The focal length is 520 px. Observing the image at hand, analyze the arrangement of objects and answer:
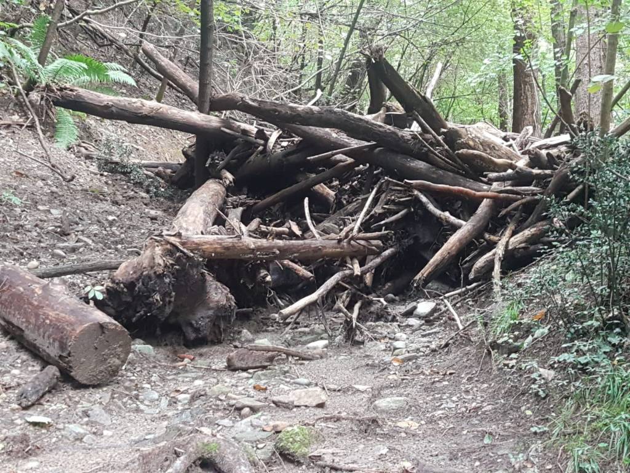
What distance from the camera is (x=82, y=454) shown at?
2.54m

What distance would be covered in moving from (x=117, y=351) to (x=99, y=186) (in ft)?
14.2

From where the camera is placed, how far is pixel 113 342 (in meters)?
3.25

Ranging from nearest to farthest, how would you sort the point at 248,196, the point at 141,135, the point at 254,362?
the point at 254,362
the point at 248,196
the point at 141,135

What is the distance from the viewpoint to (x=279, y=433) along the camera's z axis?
2723 mm

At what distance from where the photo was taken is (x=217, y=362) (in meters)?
3.99

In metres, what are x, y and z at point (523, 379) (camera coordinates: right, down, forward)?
(1.22, 0.83, 3.01)

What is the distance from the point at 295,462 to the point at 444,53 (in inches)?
398

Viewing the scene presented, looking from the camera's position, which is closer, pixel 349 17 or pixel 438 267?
pixel 438 267

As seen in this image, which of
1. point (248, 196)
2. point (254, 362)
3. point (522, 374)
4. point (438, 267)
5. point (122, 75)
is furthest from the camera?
point (248, 196)

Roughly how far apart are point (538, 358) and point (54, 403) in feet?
9.42

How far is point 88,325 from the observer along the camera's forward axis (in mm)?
3127

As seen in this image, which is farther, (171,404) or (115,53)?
(115,53)

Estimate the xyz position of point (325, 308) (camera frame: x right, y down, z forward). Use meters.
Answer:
(0.10, 0.73, 5.24)

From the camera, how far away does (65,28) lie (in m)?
9.81

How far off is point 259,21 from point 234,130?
5.09 meters

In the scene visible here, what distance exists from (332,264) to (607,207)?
304cm

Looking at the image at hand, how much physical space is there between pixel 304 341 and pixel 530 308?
1.89 m

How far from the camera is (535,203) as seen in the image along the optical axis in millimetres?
5012

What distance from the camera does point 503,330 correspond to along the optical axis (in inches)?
137

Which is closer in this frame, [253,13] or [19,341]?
[19,341]

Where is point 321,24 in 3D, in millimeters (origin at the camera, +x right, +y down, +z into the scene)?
(120, -3923, 9578)

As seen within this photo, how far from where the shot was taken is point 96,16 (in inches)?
408
